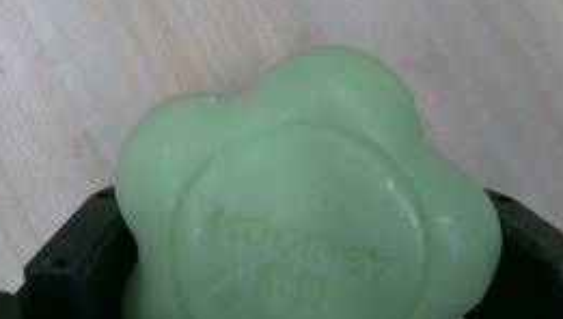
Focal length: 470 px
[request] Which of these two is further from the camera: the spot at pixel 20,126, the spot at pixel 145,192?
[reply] The spot at pixel 20,126.
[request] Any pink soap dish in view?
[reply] No.
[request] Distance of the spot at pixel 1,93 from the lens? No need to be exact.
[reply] Approx. 11 cm.
